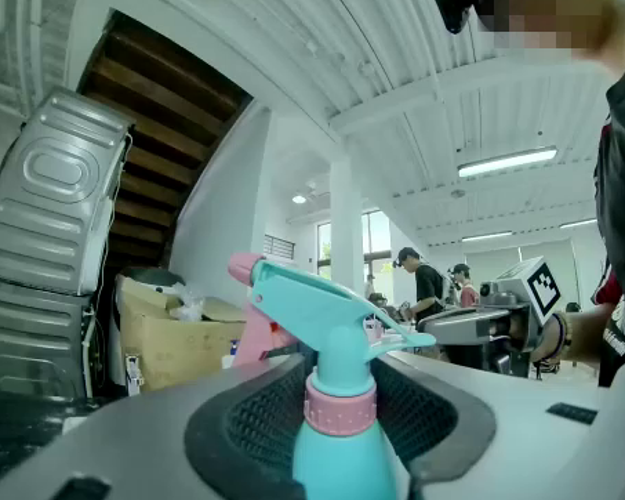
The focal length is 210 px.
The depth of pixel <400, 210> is 3.67 metres.
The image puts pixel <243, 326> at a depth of 0.86 metres.
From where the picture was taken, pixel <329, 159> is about 2.15 metres away.
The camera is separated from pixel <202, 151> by 1.75 metres.
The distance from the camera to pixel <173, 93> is 1.28 metres.
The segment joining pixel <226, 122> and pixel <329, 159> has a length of 1.08 metres.
